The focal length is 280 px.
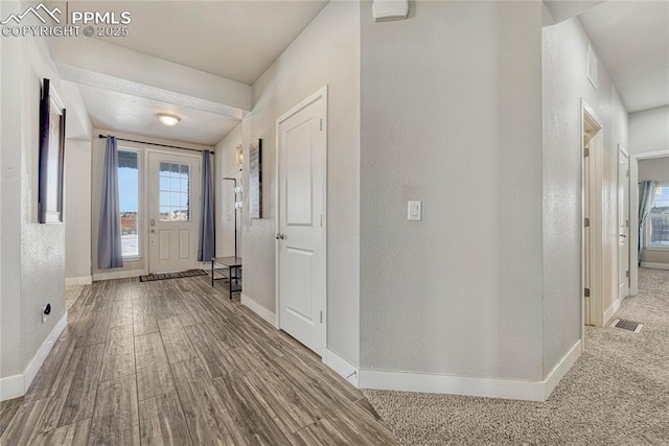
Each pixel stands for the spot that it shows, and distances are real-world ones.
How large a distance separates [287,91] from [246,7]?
2.26ft

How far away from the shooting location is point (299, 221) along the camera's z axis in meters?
2.47

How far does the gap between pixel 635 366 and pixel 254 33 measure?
4.01 meters

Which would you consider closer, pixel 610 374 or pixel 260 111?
pixel 610 374

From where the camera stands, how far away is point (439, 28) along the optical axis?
5.75 feet

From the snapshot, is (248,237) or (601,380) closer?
(601,380)

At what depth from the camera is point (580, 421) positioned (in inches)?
59.7

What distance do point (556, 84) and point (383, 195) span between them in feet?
4.52

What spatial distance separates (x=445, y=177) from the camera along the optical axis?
1749 mm

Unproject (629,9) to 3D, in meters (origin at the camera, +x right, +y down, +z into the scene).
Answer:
(2.26, -1.63, 2.16)

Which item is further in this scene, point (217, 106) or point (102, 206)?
point (102, 206)

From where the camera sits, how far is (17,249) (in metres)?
1.73

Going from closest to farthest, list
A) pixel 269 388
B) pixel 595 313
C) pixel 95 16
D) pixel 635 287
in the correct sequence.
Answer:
pixel 269 388 < pixel 95 16 < pixel 595 313 < pixel 635 287

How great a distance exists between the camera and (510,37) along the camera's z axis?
5.51 feet

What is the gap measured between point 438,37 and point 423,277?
1.50 m

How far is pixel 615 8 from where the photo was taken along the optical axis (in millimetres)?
2156

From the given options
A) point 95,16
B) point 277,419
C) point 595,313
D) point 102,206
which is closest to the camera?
point 277,419

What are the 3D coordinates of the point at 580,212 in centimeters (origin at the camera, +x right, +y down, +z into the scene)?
(191, -8, 220)

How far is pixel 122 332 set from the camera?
2.67 metres

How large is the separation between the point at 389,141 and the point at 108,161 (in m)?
5.28

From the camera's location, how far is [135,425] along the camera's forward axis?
1467mm

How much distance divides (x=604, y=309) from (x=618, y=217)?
47.4 inches

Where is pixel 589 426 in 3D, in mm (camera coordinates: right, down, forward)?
(1330, 1065, 1478)
